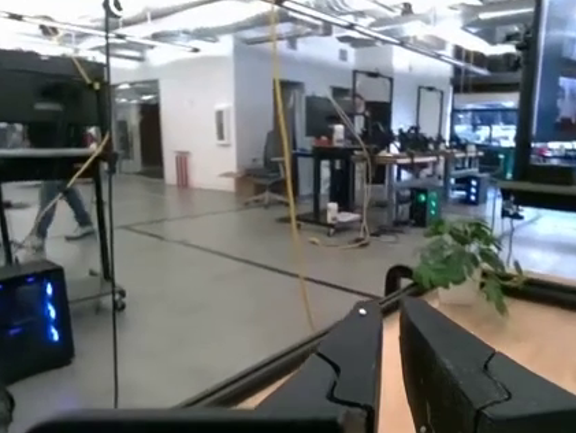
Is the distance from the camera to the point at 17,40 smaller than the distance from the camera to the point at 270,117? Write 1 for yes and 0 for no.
1
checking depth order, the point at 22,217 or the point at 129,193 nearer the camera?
Going with the point at 22,217.
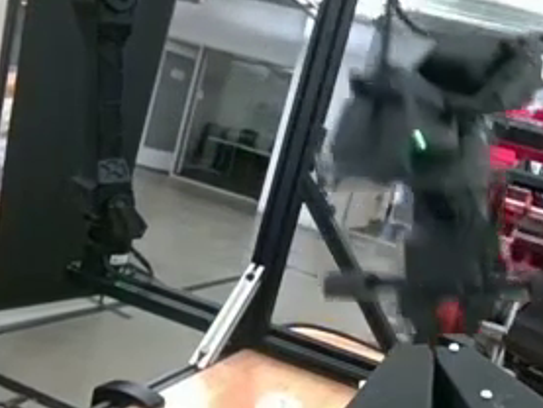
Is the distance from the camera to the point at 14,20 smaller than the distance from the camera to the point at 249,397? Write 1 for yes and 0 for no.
0
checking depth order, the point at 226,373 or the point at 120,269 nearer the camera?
Going with the point at 226,373.
